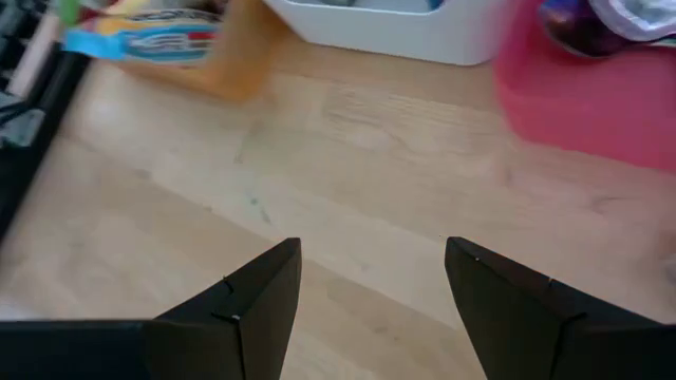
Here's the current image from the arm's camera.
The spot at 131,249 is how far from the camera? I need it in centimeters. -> 34.1
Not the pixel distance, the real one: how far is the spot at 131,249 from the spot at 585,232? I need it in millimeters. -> 381
